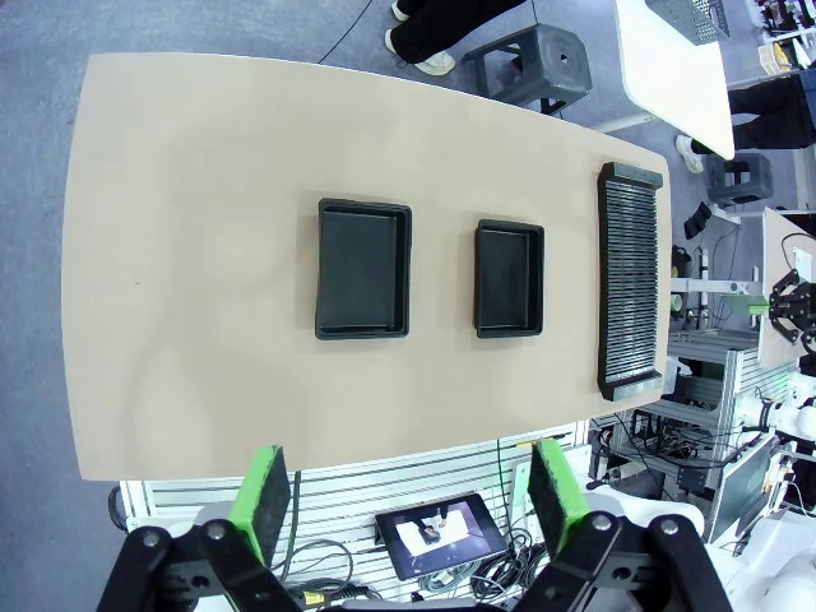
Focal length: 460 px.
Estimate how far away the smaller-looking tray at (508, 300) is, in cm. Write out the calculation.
Actual span ≈ 18.8 cm
Edge pixels: (508, 336), (510, 223)
Span in pixels = √((510 − 508)² + (336 − 223)²) = 113 px
Depth = focal length × actual span ÷ span in pixels = 460 × 18.8 ÷ 113 = 76.5 cm
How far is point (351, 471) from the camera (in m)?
0.83
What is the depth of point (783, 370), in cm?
180.8
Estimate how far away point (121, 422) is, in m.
0.53
